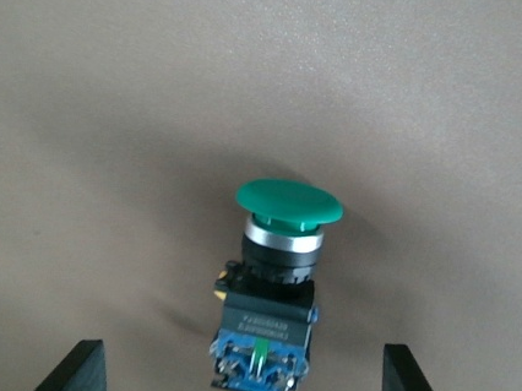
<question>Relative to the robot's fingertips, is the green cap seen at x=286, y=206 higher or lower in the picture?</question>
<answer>higher</answer>
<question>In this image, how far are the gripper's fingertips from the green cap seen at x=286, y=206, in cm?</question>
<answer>5.3 centimetres</answer>
